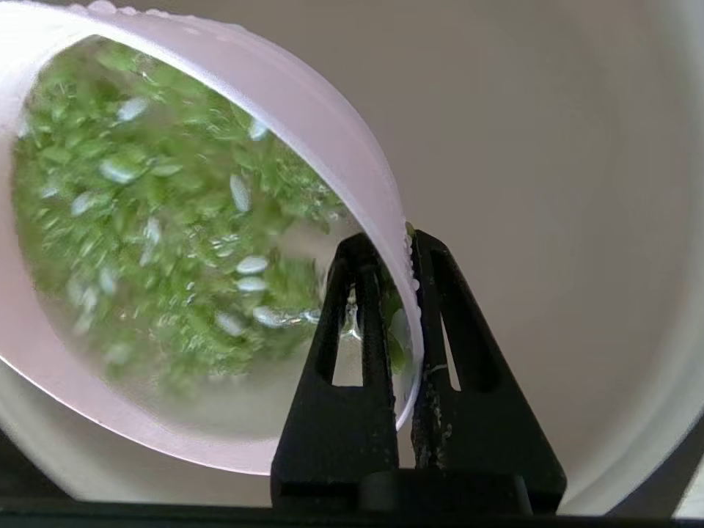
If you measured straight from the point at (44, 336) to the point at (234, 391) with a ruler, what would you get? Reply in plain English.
Looks like 2.9 in.

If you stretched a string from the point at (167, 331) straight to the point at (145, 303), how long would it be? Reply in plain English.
They're about 0.5 in apart.

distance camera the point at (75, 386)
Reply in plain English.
Somewhere near 6.9 in.

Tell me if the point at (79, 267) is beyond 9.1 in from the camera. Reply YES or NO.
NO

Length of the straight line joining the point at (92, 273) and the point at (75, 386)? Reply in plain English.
Roughly 1.7 in.

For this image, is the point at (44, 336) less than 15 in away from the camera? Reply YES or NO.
YES

